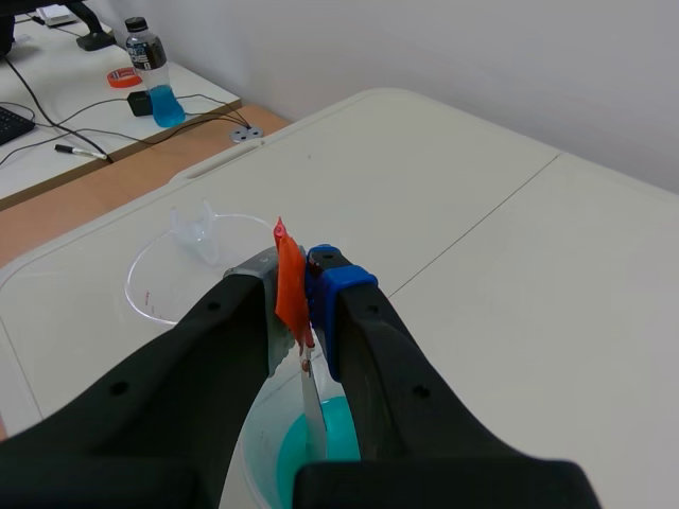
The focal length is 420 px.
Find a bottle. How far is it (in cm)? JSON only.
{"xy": [144, 47], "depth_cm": 81.9}
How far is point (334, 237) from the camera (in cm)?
39.0
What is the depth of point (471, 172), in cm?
45.0
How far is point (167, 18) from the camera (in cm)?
110.7
